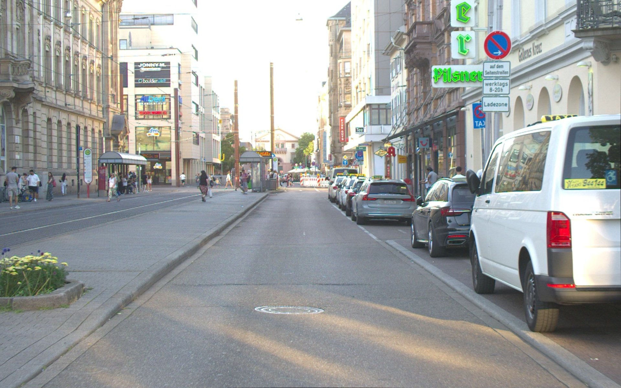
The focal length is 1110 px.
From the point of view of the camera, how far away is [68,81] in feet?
262

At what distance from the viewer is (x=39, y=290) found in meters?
12.4

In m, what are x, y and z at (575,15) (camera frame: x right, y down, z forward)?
(6.80, -4.40, 28.16)

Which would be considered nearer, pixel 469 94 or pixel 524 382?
pixel 524 382

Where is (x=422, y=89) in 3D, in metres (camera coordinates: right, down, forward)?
(6.83, -5.96, 66.16)

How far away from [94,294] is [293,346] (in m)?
3.90

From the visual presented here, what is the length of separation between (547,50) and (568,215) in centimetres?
2355

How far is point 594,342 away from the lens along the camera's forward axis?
31.0 feet

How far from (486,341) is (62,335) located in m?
3.79

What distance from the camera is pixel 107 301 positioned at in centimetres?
1215

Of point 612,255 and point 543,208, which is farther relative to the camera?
point 543,208

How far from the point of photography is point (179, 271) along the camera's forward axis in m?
16.3

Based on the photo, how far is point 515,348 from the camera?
30.4ft

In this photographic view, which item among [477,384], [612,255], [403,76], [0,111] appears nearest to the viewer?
[477,384]

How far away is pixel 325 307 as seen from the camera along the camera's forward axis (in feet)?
40.6

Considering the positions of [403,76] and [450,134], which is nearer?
[450,134]

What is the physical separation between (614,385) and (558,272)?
1980mm

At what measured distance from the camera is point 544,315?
32.8 feet

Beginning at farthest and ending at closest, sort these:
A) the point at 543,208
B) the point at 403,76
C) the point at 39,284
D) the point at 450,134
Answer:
the point at 403,76
the point at 450,134
the point at 39,284
the point at 543,208

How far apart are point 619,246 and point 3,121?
53.8 meters

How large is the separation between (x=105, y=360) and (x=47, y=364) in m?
0.46

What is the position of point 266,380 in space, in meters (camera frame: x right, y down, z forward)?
(-0.30, 1.35, 7.94)

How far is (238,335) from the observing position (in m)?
10.0
